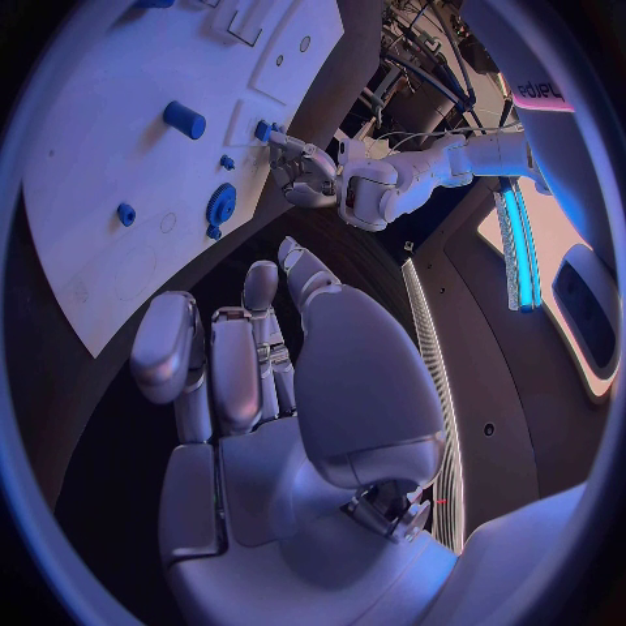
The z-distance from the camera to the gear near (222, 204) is 233 millimeters.
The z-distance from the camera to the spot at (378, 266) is 2088 millimeters.
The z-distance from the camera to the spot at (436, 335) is 1682 millimeters.
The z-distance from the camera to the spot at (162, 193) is 132 millimeters.
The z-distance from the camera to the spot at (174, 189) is 144 millimeters.
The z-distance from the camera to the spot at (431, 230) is 2417 millimeters.
